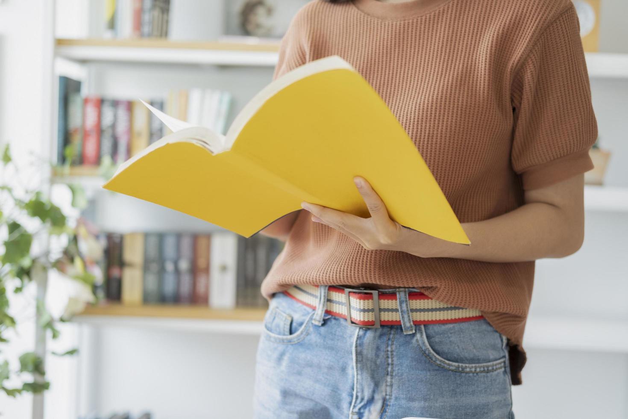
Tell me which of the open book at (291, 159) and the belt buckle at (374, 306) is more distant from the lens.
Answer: belt buckle
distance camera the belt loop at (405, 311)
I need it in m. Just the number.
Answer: 1.024
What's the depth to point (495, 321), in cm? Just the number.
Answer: 105.3
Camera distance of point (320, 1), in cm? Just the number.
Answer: 118.9
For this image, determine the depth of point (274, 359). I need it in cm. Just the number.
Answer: 111.8
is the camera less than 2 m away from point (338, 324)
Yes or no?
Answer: yes
